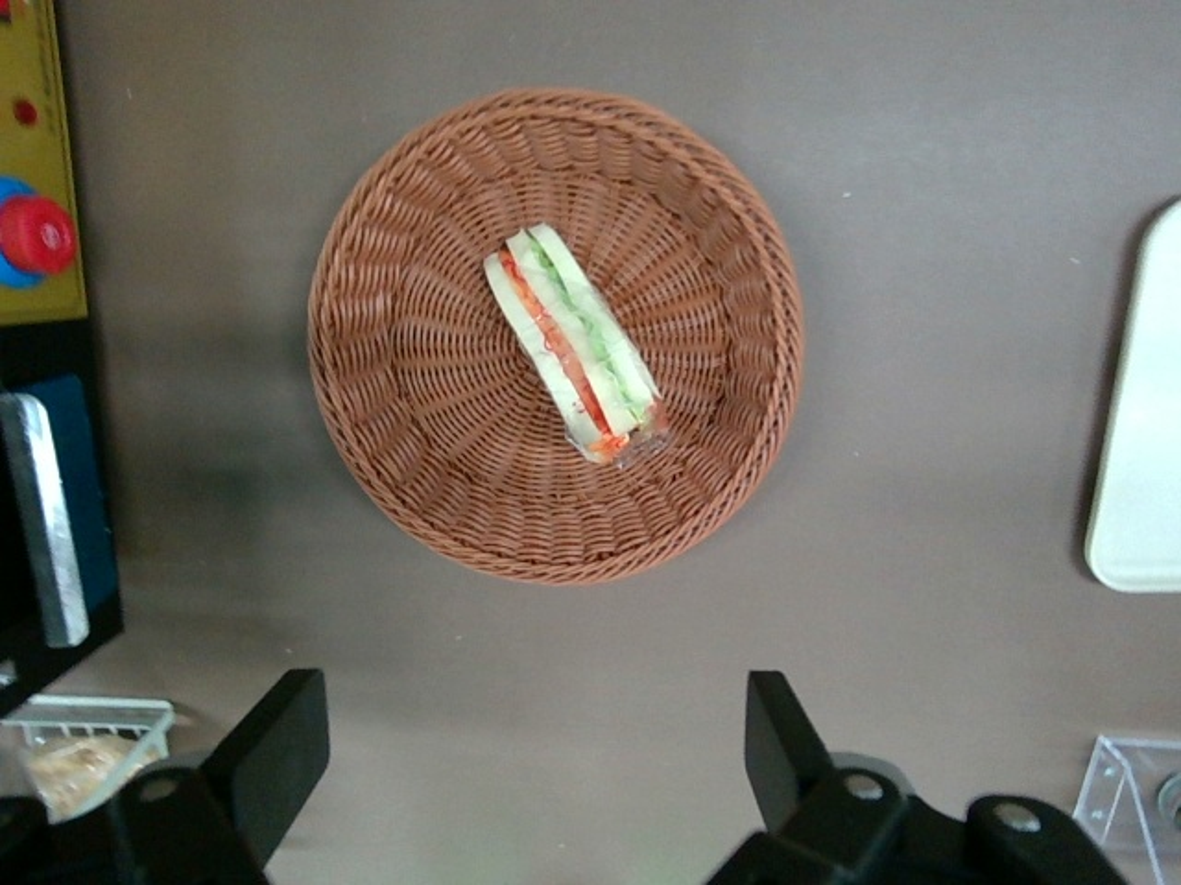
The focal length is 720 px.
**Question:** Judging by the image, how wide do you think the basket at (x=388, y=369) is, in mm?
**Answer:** 292 mm

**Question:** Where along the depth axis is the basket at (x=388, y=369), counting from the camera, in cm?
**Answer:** About 47.1 cm from the camera.

